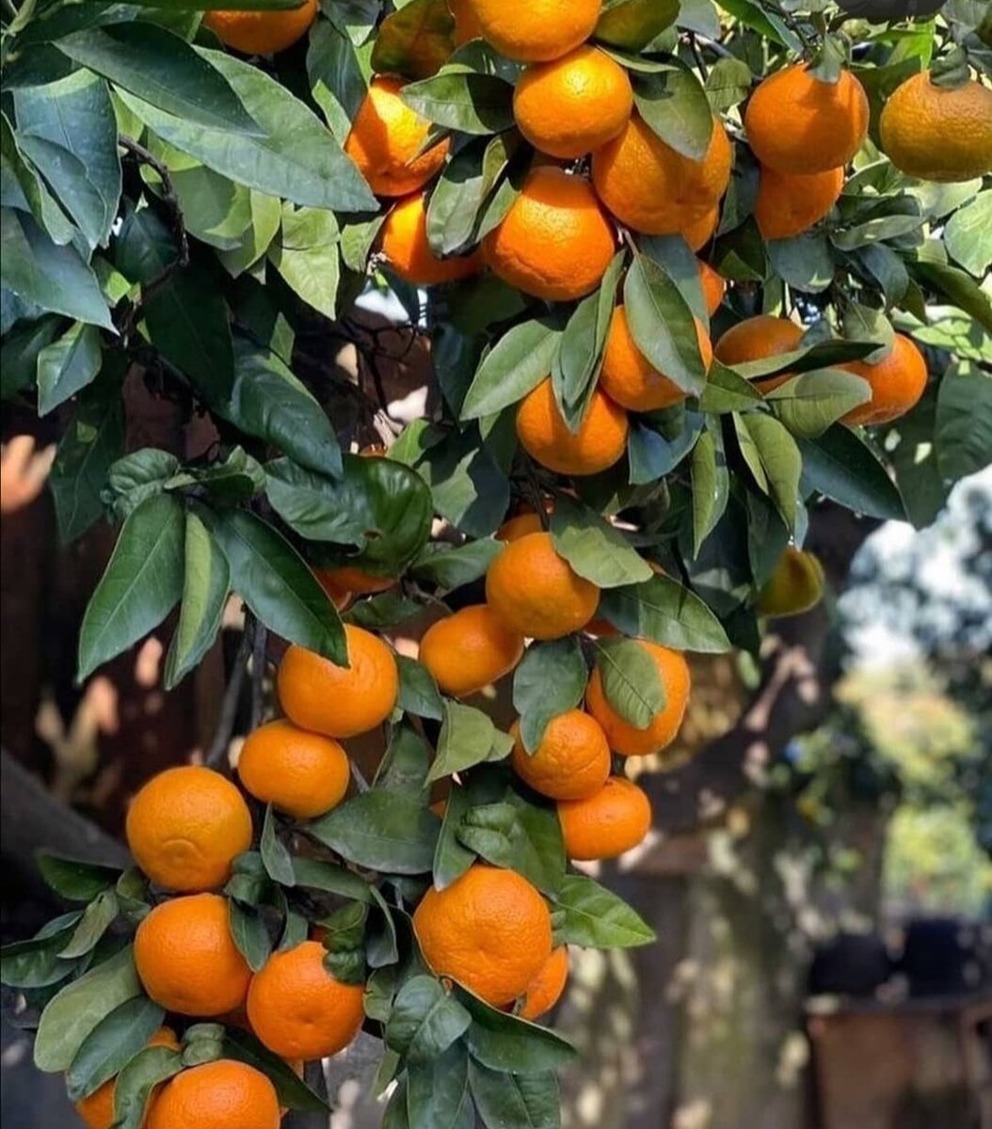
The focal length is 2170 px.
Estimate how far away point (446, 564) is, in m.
1.111
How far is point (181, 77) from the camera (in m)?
0.902
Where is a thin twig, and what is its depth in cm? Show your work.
Position in the image: (232, 696)
Edges: (215, 766), (251, 615)
Size in pixels = sqrt((251 - 215)**2 + (766 - 615)**2) = 155 px
True size ~ 9.4 cm
Depth = focal length * true size / size in pixels = 2170 * 9.4 / 155 = 131.6 cm
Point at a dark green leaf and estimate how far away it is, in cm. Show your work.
Position in the image: (135, 582)
Edges: (80, 679), (175, 499)
Size in pixels = sqrt((175 - 80)**2 + (679 - 499)**2) = 204 px
True size ~ 9.2 cm
Depth = focal length * true size / size in pixels = 2170 * 9.2 / 204 = 97.9 cm
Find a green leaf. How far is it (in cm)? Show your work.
Position in the image: (272, 152)
Edges: (119, 91), (374, 198)
Size in pixels = sqrt((374 - 119)**2 + (198 - 91)**2) = 277 px
True size ~ 12.0 cm
Depth = focal length * true size / size in pixels = 2170 * 12.0 / 277 = 94.0 cm
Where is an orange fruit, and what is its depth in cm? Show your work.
Position in the image: (485, 932)
Edges: (426, 893), (540, 969)
Size in pixels = sqrt((540 - 426)**2 + (969 - 893)**2) = 137 px
True size ~ 6.6 cm
Depth = focal length * true size / size in pixels = 2170 * 6.6 / 137 = 104.5 cm
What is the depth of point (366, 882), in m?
1.085
